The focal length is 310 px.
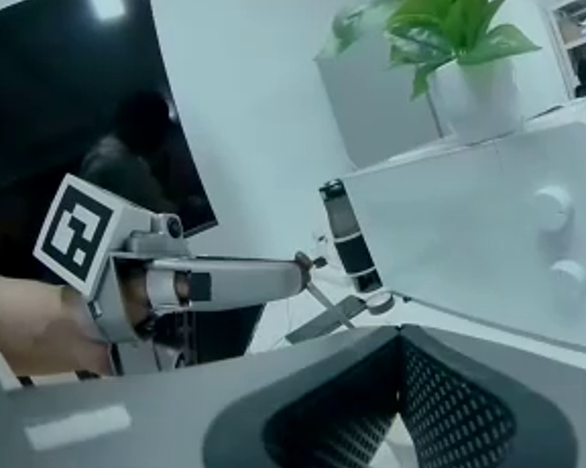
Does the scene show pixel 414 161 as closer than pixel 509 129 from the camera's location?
No

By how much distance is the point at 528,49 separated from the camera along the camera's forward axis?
15.6cm

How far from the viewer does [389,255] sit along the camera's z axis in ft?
1.749

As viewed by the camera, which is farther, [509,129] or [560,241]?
[509,129]

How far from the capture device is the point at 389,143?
993mm

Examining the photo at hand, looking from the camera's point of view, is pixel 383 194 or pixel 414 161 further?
pixel 383 194

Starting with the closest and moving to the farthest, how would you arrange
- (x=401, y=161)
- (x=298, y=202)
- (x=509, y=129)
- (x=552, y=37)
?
(x=509, y=129) < (x=401, y=161) < (x=298, y=202) < (x=552, y=37)

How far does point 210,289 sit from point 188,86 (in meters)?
1.075

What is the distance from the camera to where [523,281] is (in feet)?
0.886

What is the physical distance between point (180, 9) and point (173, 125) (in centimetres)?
67.9

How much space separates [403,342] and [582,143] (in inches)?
8.45

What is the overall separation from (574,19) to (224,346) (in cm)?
355.6

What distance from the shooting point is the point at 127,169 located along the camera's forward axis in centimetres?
69.9

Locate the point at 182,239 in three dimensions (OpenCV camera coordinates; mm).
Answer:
(-96, 5, 280)

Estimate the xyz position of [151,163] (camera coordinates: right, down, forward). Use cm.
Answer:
(-32.9, -14.9, 71.6)

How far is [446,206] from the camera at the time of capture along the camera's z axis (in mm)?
340

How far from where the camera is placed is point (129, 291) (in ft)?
0.721

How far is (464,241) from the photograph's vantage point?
0.334 metres

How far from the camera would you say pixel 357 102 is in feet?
3.472

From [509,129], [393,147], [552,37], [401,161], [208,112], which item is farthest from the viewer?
[552,37]

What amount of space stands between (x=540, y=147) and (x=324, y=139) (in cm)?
108.2

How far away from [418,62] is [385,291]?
45.5cm

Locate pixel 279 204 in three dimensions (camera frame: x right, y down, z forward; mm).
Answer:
(-52, -110, 1197)
